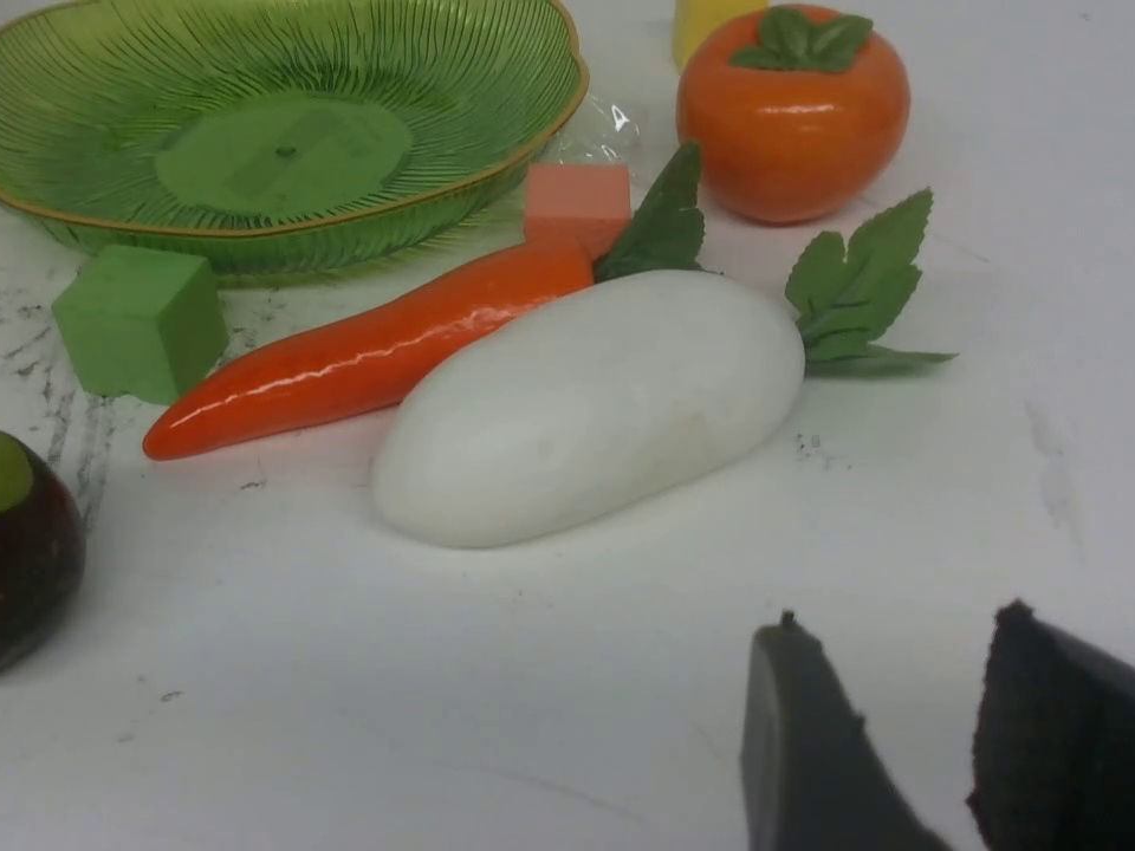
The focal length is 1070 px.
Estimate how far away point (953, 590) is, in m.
0.274
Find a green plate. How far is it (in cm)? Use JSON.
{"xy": [264, 134], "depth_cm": 47.0}
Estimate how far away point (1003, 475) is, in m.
0.303
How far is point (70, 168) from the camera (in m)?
0.444
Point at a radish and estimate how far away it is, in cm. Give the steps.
Pixel: (627, 388)
Opposite edges: (372, 490), (794, 322)
Apparent span = sqrt((794 - 372)**2 + (490 - 322)**2) = 454 px
Real span ~ 12.7 cm
Depth = focal length * real span / apparent span = 1070 * 12.7 / 454 = 29.9 cm
